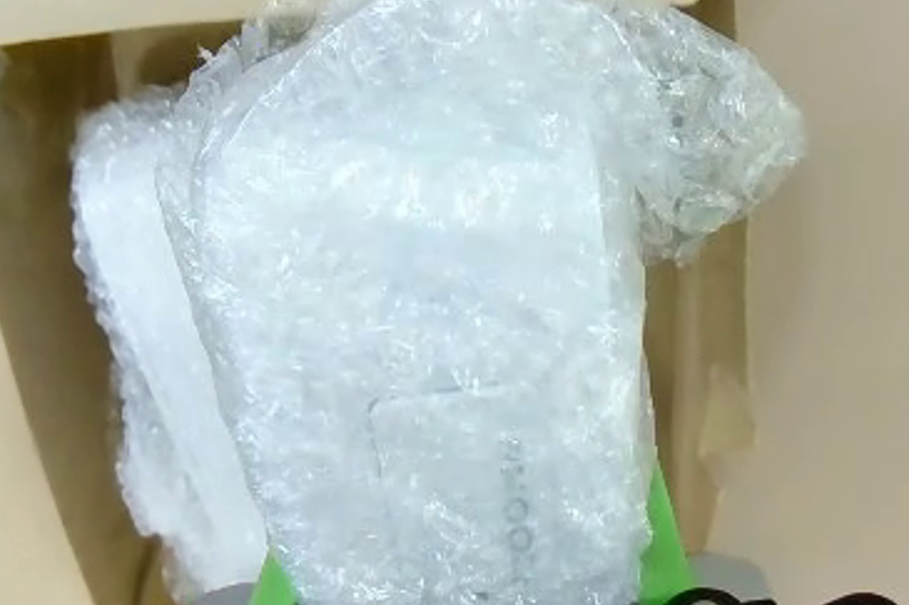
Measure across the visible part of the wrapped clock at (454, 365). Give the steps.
Real size ≈ 5.9 cm
Endpoints: (187, 284), (651, 426)
Size in the image = √((651 − 187)² + (426 − 284)²) = 485 px
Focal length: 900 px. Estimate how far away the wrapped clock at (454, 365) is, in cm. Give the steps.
Depth = focal length × real size / size in the image = 900 × 5.9 / 485 = 10.9 cm
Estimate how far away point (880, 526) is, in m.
0.319
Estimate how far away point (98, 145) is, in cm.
21.3
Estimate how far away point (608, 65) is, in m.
0.102
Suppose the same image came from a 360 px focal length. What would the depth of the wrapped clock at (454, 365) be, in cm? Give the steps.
Depth = focal length × real size / size in the image = 360 × 5.9 / 485 = 4.4 cm
